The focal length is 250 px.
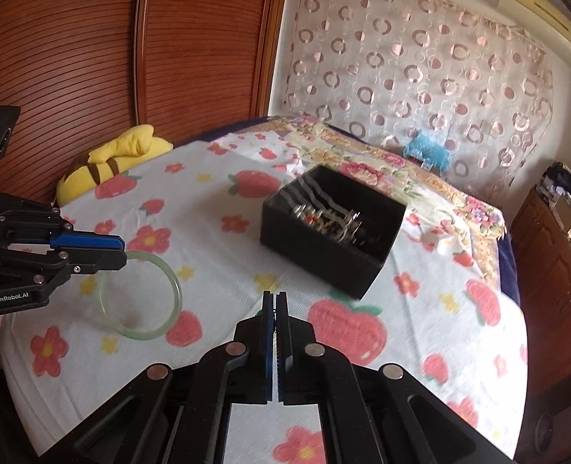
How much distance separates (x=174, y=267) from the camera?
0.766ft

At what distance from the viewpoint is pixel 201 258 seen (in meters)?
0.25

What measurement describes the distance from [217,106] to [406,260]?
1108 mm

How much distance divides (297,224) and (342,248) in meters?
0.05

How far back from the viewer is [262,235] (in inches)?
10.49

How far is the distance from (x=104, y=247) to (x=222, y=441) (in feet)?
0.49

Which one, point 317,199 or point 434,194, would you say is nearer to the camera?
point 317,199

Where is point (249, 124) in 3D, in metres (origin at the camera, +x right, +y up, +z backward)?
(-0.180, 0.553, -1.186)

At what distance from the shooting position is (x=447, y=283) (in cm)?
27.1

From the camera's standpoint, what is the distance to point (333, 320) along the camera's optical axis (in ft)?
0.72

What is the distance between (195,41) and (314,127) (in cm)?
82.2

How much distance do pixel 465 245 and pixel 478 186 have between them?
3.823 ft

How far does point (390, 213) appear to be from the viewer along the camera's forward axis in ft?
0.96

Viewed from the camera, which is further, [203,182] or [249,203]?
[203,182]

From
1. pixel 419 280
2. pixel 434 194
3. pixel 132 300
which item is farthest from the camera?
pixel 434 194

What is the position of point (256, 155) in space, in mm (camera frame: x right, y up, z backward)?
(-113, 305, -951)

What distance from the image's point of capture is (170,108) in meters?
0.84

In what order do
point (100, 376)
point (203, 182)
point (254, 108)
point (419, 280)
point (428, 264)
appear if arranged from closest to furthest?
point (100, 376) < point (419, 280) < point (428, 264) < point (203, 182) < point (254, 108)

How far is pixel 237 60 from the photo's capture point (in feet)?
3.26

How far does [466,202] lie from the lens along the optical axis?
1058mm

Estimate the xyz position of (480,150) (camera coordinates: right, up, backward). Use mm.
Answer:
(1517, 638, -1415)

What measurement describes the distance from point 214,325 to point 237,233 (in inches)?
4.66

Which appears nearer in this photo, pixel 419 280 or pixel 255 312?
pixel 255 312
